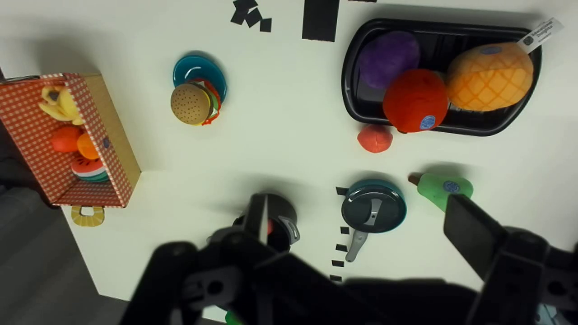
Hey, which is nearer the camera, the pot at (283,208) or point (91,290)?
The pot at (283,208) is closer to the camera.
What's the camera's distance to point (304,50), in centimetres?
51.6 centimetres, roughly.
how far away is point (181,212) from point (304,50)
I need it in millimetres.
Approximately 471 millimetres.
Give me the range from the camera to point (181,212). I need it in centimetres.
The depth is 76.7 centimetres.
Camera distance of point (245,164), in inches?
About 25.8 inches from the camera.
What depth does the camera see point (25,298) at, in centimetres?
Depth: 152.8 centimetres.
